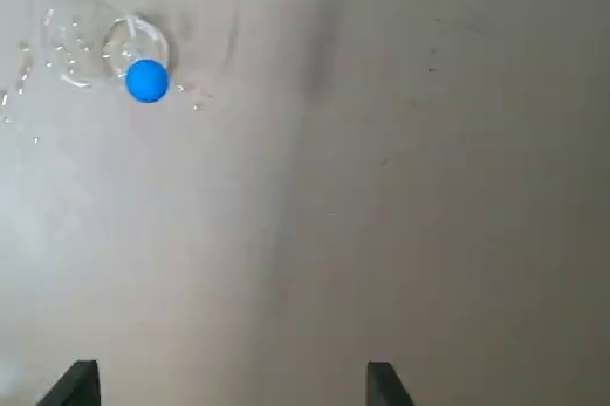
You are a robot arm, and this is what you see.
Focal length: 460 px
| the blue bulb distance along gripper axis | 21 centimetres |
| required lateral move for the blue bulb | Left |
| Image-frame vertical shift to point the jaws at the blue bulb | Up |
